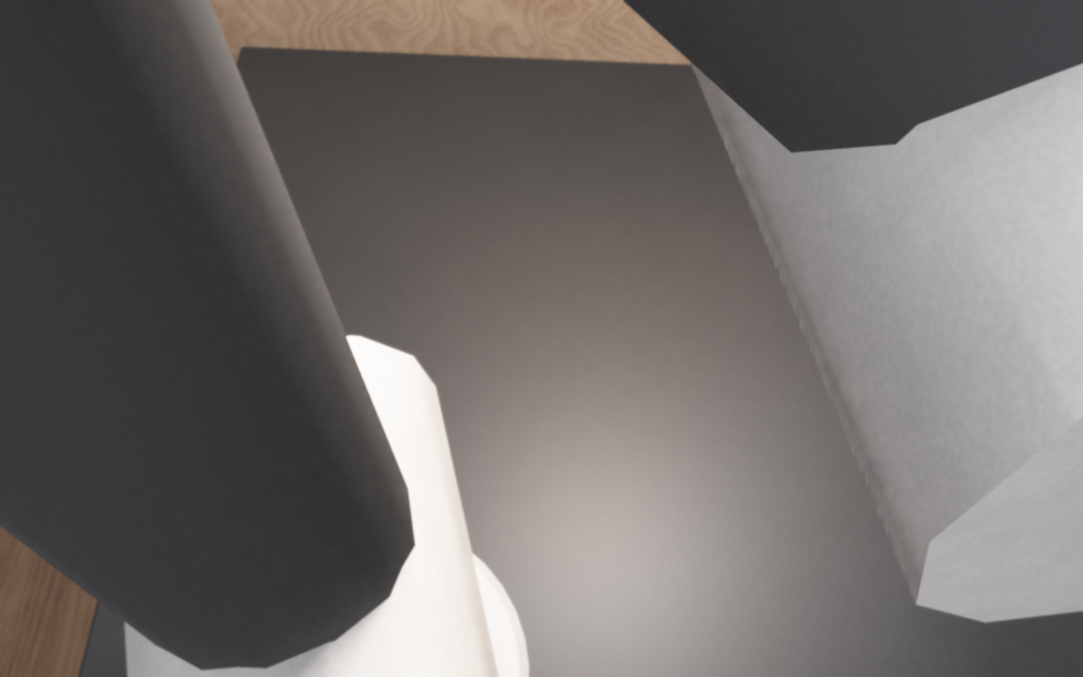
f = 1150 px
Prompt: I'm trying to tell which is farther from the camera, the spot at 173,222 or the spot at 227,624.
Response: the spot at 227,624

Prompt: Quick check: how far is the spot at 227,624 from the spot at 868,253? No need to be exact.
Response: roughly 0.20 m

Prompt: Is the spot at 486,597 nearer than 0.9 m to the camera or not?
Response: yes

